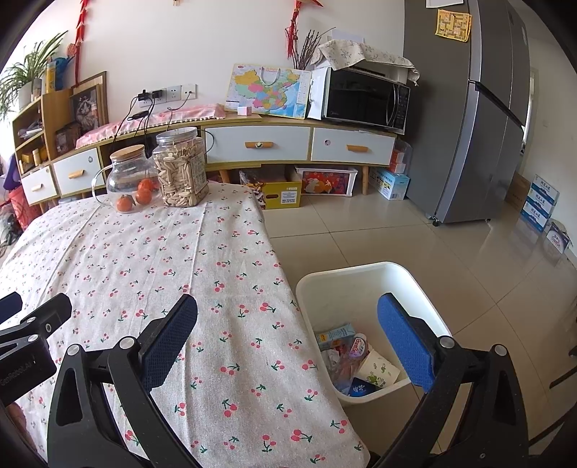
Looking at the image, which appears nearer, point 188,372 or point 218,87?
point 188,372

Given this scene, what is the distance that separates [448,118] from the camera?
2.594 feet

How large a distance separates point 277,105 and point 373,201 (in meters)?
0.744

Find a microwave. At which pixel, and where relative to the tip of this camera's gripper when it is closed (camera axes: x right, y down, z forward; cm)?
[364, 97], offset (35.0, -67.6, 71.3)

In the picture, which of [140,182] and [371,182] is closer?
[140,182]

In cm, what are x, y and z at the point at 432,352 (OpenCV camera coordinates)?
(5.0, 4.1, 5.8)

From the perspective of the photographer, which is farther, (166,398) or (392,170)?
(392,170)

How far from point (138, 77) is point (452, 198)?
5.880 feet

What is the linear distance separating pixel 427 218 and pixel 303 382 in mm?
1235

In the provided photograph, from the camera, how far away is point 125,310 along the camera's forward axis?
215 millimetres

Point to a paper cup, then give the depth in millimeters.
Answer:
(379, 367), 360 millimeters

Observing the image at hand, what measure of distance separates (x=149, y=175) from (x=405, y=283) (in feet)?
1.861

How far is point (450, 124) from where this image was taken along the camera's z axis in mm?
794

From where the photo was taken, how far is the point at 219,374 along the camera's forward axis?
0.176m

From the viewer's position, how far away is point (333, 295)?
39.9 cm

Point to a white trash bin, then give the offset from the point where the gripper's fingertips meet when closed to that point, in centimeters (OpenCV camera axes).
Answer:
[360,297], offset (14.5, 9.0, 29.5)

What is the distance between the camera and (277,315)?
24.5 cm

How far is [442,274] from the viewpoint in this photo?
29.46 inches

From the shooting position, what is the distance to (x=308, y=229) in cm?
93.7

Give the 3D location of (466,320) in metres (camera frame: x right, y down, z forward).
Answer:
(0.633, 0.306, 0.558)

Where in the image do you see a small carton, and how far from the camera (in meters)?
[333,334], 0.459 meters

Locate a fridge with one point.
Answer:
(479,107)
